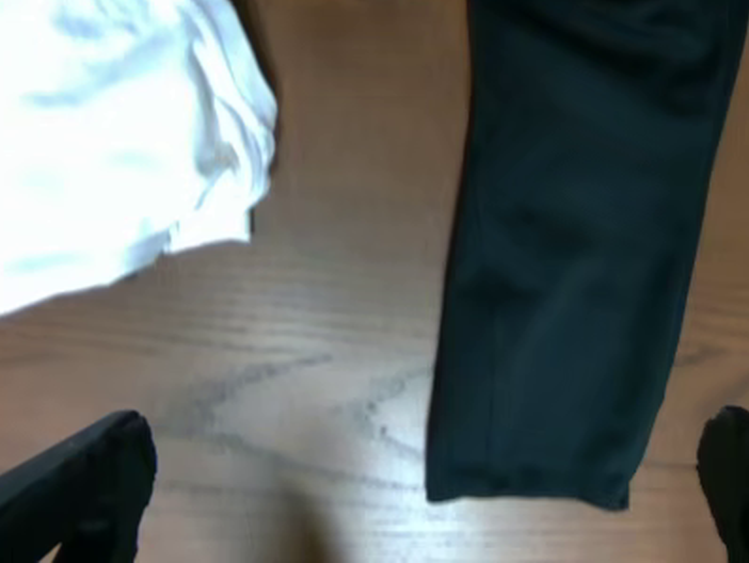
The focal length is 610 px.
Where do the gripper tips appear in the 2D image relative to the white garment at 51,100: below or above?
Below.

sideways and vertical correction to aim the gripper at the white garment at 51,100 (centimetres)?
14.3 cm left, 1.3 cm up.

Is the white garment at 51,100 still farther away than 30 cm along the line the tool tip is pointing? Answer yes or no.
No.

